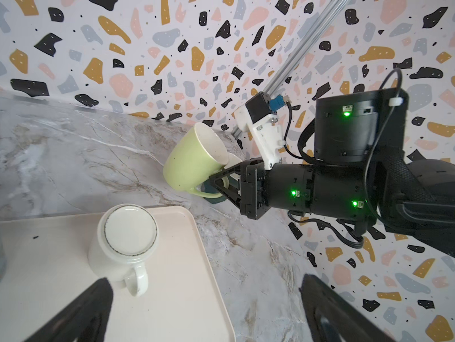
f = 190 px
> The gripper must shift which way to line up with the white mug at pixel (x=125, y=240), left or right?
left
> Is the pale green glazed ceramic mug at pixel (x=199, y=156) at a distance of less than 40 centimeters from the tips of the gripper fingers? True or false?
True.
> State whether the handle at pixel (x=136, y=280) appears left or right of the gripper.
left
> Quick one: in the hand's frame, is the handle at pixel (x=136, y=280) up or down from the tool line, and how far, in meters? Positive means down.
0.140
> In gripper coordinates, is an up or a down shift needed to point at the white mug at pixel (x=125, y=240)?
down
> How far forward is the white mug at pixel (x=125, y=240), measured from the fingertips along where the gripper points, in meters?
0.125
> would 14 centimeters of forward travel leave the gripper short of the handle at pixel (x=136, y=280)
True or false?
False.
